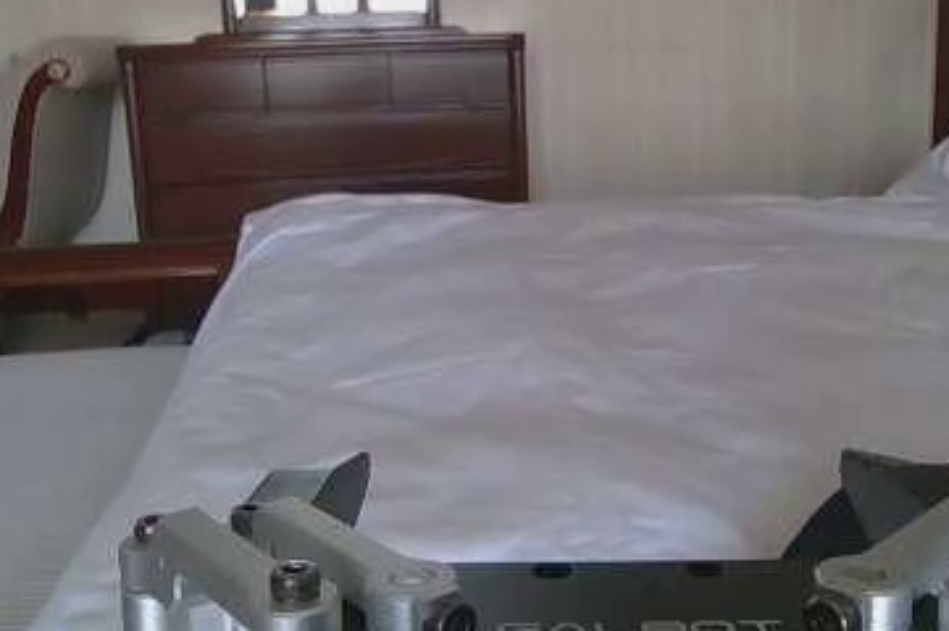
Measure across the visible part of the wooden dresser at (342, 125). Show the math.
Actual span ≈ 111.7 cm
Edges: (132, 144), (525, 109)
Span in pixels = sqrt((525 - 132)^2 + (144 - 109)^2) = 395 px
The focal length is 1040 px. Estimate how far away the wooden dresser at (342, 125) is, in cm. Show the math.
Distance from the camera = focal length * actual span / span in pixels = 1040 * 111.7 / 395 = 294.1 cm
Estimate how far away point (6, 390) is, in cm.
130.7
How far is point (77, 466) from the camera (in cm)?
108.0
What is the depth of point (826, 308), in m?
0.98
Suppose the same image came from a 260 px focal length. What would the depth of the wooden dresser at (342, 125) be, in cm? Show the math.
Distance from the camera = focal length * actual span / span in pixels = 260 * 111.7 / 395 = 73.5 cm
